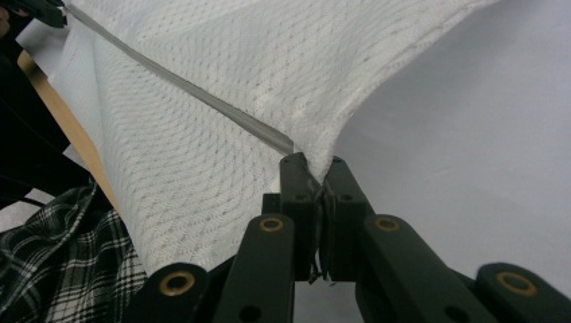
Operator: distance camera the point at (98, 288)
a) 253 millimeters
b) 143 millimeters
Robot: a
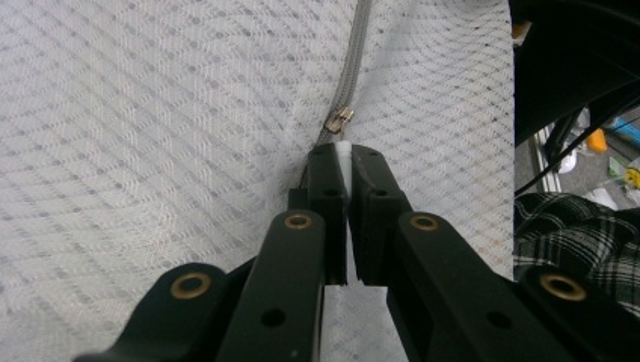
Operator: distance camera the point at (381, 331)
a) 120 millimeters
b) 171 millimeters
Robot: a
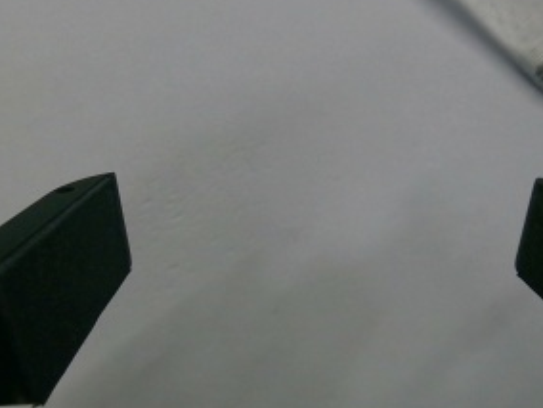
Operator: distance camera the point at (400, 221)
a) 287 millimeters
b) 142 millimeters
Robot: b
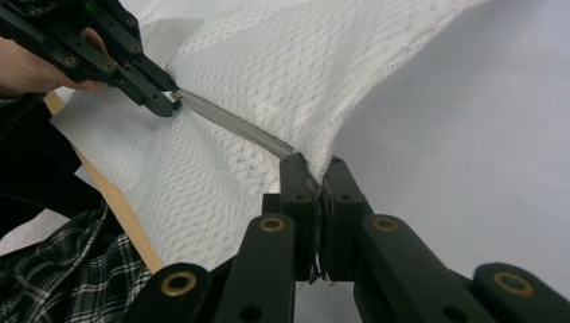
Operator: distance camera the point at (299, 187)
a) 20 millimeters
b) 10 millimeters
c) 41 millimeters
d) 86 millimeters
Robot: d
